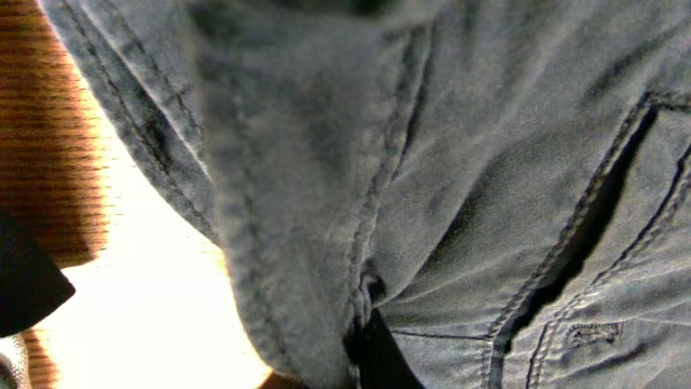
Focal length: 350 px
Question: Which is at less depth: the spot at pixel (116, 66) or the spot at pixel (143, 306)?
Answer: The spot at pixel (116, 66) sits closer.

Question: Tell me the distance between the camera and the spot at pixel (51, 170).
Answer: The depth is 0.073 m.

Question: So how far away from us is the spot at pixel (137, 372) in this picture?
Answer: 0.098 m.

